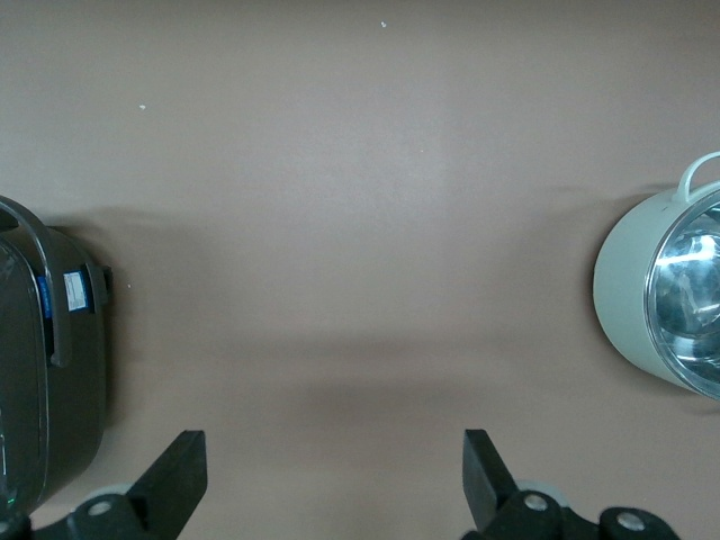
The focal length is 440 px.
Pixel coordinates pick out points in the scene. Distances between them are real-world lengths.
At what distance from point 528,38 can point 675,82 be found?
19.5cm

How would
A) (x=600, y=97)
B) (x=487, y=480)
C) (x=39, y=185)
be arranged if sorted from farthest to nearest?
(x=39, y=185), (x=600, y=97), (x=487, y=480)

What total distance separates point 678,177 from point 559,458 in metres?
0.406

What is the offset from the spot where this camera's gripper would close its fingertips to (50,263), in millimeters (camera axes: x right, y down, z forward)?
(-320, -74, 291)

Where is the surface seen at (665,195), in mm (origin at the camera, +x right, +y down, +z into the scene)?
(349, -92, 500)

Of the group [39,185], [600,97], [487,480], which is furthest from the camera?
[39,185]

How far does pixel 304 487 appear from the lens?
24.20 inches

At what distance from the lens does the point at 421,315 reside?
0.589 m

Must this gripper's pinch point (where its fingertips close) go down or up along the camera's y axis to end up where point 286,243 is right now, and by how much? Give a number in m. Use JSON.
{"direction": "up", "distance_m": 0.104}

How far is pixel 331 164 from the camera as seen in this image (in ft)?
1.889

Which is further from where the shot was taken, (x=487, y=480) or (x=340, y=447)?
(x=340, y=447)

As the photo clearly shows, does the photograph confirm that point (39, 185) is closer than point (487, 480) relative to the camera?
No

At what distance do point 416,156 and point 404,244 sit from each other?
4.56 inches

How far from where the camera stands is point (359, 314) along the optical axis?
0.591m

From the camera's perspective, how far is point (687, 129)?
55.4cm

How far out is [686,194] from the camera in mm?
453

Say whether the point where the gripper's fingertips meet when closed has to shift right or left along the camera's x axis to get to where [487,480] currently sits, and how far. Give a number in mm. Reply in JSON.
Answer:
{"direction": "right", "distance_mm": 44}

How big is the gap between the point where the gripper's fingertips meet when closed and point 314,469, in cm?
49.9

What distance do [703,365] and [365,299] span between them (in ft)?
1.326

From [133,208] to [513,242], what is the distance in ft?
1.688

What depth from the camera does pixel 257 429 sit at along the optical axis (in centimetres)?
61.0

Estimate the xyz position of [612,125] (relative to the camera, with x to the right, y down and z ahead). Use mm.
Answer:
(321, -193, 558)

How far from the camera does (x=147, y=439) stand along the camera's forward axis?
617 millimetres

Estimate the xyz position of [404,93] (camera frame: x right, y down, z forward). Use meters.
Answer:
(0.053, -0.235, 0.564)

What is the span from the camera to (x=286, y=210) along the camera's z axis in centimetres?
58.3

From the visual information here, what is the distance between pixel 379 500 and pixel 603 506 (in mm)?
311

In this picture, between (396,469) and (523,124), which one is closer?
(523,124)
